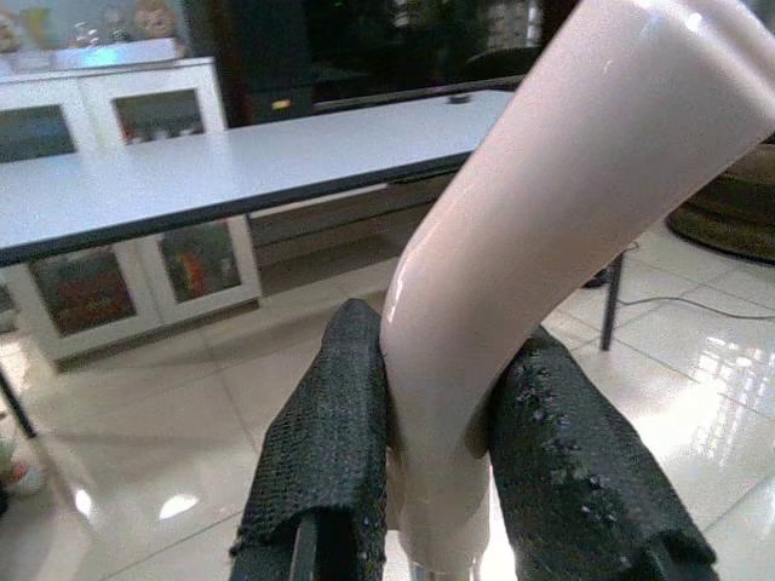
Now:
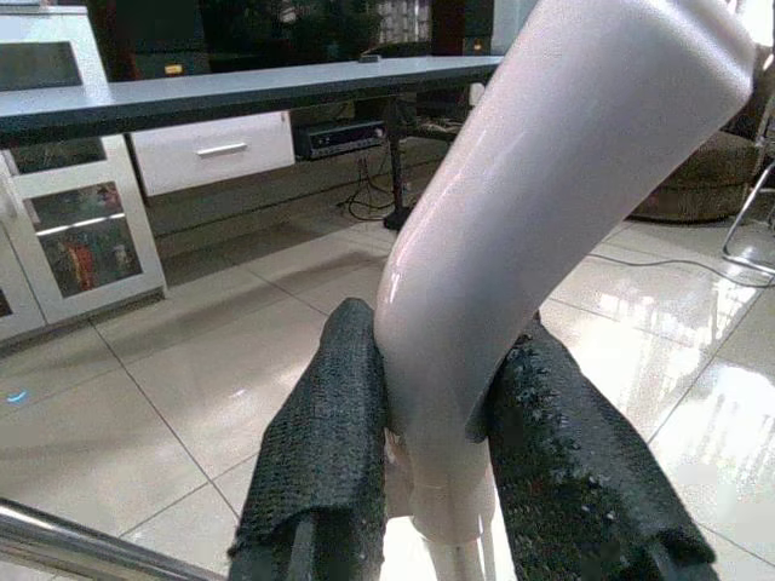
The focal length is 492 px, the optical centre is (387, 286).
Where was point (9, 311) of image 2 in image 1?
[133, 312]
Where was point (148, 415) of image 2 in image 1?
[234, 422]
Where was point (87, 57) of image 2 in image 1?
[210, 101]
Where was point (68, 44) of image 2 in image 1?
[195, 90]
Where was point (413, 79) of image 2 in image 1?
hidden
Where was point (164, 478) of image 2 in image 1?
[240, 485]
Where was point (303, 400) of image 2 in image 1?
on the gripper
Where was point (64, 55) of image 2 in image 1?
[191, 101]
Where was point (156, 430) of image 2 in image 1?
[239, 438]
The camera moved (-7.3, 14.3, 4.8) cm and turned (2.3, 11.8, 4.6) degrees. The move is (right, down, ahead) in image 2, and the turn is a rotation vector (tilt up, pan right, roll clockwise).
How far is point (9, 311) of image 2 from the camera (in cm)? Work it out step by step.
In image 1: (133, 312)
Lens distortion: small
Without the rotation = (133, 312) rotated by (-2.3, -11.8, -4.6) degrees = (-10, 365)
Shift in y = 365 - 311 = 54 px
Pixels from centre = 365 - 286 = 79 px
Depth = (focal length * move down - pixels from centre * move ahead) / shift = (492 * 14.3 - 79 * 4.8) / 54 = (7035.6 - 379.2) / 54 = 6656.4 / 54 = 123.3 cm
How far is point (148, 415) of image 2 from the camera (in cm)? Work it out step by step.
In image 1: (234, 422)
Lens distortion: small
Without the rotation = (234, 422) rotated by (-2.3, -11.8, -4.6) degrees = (125, 474)
Shift in y = 474 - 415 = 59 px
Pixels from centre = 474 - 286 = 188 px
Depth = (focal length * move down - pixels from centre * move ahead) / shift = (492 * 14.3 - 188 * 4.8) / 59 = (7035.6 - 902.4) / 59 = 6133.2 / 59 = 104.0 cm
